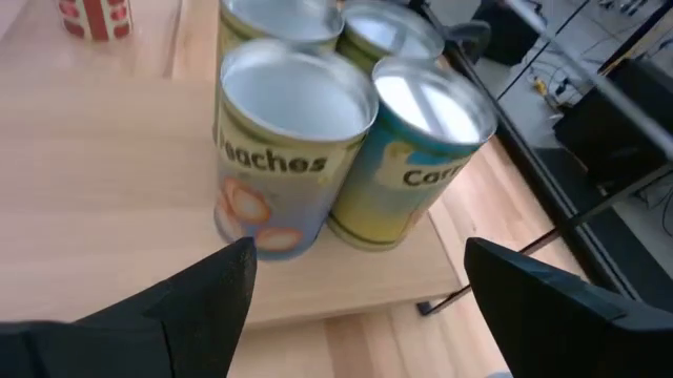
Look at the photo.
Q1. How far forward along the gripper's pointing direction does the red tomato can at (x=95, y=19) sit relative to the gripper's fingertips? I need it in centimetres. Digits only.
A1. 25.5

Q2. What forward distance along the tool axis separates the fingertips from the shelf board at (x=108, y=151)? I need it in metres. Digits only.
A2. 0.111

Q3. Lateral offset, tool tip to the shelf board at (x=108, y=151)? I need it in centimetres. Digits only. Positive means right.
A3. -15.2

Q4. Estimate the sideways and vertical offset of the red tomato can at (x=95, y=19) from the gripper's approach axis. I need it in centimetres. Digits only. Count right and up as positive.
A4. (-23.4, 9.5)

